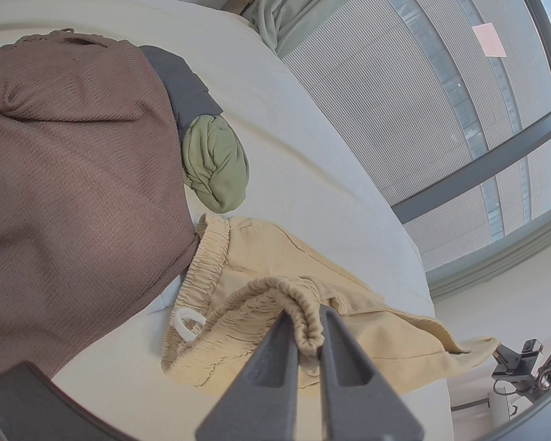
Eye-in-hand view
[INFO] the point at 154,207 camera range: 164 mm
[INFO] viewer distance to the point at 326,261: 363 mm
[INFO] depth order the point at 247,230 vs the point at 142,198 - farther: the point at 247,230
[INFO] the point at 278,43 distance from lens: 798 mm
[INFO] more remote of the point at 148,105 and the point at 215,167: the point at 215,167
